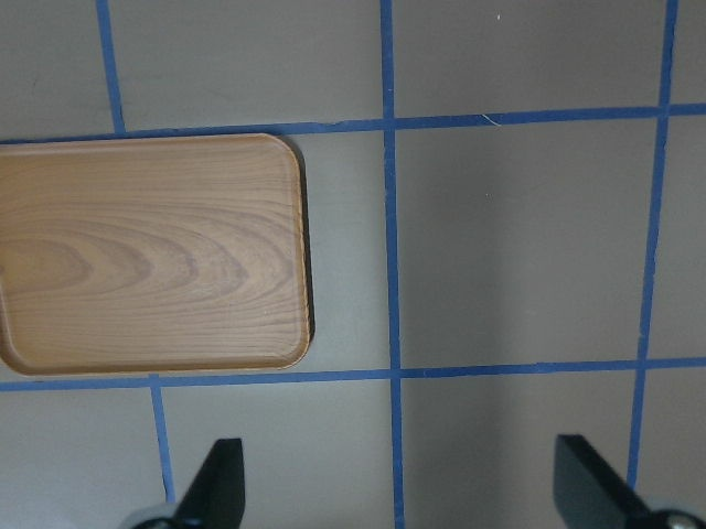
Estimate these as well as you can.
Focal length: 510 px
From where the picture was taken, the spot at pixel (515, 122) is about 46 cm away.
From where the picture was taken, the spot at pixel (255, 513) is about 55 cm away.
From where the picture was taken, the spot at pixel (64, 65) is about 45 cm away.
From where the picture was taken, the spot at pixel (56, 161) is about 47 cm away.
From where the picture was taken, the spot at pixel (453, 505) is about 54 cm away.
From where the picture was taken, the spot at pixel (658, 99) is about 45 cm away.
